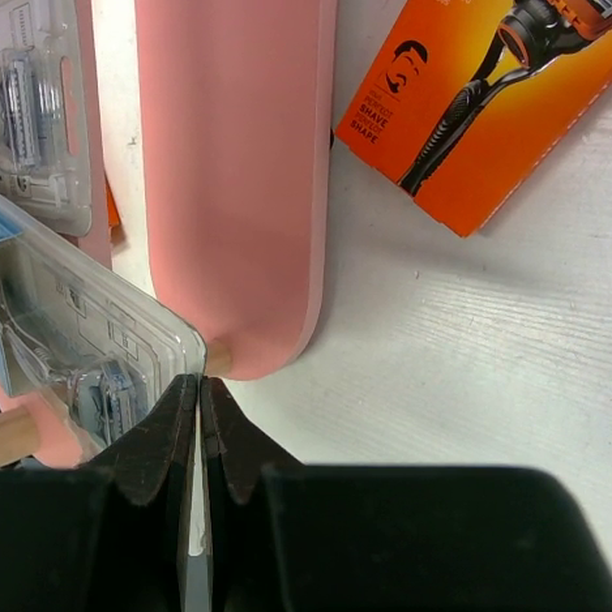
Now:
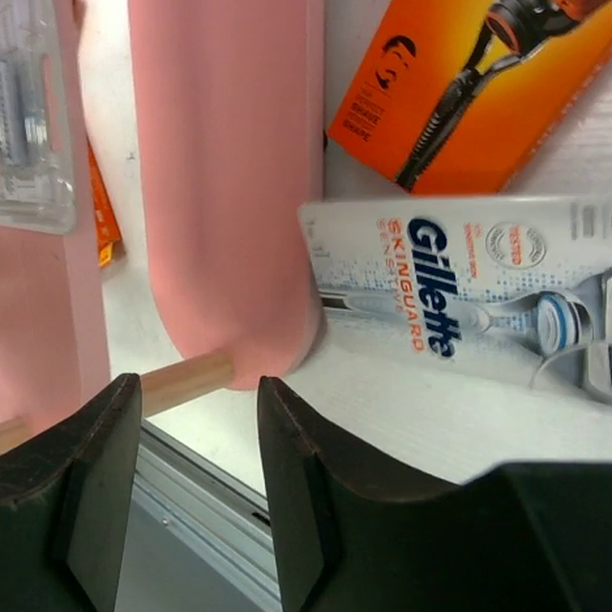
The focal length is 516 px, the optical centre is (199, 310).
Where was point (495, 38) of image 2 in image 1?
[506, 50]
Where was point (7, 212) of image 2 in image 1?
[18, 208]
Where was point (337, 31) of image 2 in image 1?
[347, 30]
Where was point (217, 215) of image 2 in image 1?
[220, 208]
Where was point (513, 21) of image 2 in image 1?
[525, 35]
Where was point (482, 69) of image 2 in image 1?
[491, 80]
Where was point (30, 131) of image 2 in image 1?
[46, 131]
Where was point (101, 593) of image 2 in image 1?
on the gripper
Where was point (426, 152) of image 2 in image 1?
[432, 158]
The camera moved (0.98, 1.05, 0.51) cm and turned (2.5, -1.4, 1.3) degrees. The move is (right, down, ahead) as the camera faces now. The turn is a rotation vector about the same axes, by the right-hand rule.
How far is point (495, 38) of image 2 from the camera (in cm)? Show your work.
Match in image 1: (506, 50)
Lens distortion: small
Without the rotation = (506, 50) rotated by (-2.5, 1.4, -1.3) degrees = (511, 67)
Shift in y = 67 - 38 = 29 px
Pixels from centre = 67 - 310 = -243 px
Depth = (focal length * move down - pixels from centre * move ahead) / shift = (516 * 1.05 - (-243) * 0.51) / 29 = (541.8 - (-123.93)) / 29 = 665.73 / 29 = 23.0 cm
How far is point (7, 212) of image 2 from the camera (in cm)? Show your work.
Match in image 1: (18, 208)
Lens distortion: small
Without the rotation = (18, 208) rotated by (-2.5, 1.4, -1.3) degrees = (31, 236)
Shift in x = 31 - 7 = 24 px
Pixels from centre = 31 - 199 = -168 px
Depth = (focal length * move right - pixels from centre * move ahead) / shift = (516 * 0.98 - (-168) * 0.51) / 24 = (505.68 - (-85.68)) / 24 = 591.36 / 24 = 24.6 cm
